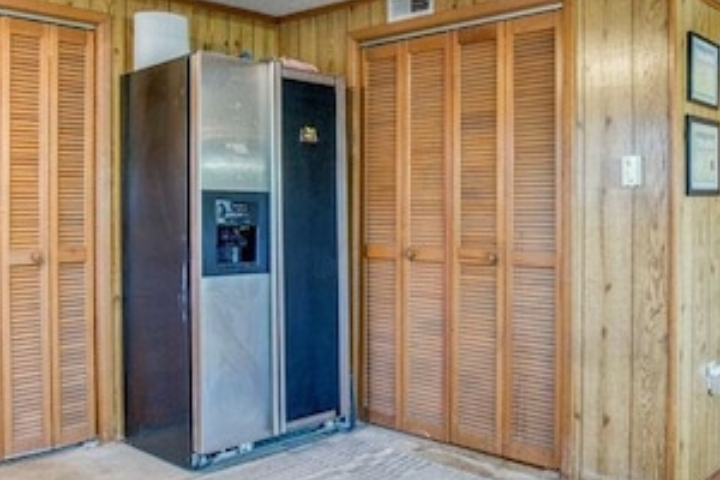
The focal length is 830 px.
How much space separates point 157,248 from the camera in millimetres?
3974

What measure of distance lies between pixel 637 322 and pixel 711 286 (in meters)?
0.46

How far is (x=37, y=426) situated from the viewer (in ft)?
12.9

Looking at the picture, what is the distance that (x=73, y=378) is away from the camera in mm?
4071

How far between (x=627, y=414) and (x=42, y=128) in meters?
2.95

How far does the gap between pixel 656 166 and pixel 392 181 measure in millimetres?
1470

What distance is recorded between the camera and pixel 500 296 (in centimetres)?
389

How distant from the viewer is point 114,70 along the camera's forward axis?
4.24 meters

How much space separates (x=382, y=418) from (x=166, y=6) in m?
2.45

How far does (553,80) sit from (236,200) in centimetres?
152

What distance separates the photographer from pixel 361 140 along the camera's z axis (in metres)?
4.51

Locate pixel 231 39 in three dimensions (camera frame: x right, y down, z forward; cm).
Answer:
(-71, -110, 477)

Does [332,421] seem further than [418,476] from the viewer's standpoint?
Yes

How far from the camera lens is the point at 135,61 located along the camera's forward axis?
422 centimetres

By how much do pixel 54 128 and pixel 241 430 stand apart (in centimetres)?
169

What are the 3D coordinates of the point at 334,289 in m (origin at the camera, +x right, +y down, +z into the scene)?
(-0.13, 0.27, 4.39)

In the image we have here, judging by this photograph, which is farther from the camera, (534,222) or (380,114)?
(380,114)

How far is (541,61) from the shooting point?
3.74 m

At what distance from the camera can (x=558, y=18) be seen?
3665 mm

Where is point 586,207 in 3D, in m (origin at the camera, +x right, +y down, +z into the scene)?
(0.96, -0.13, 3.53)
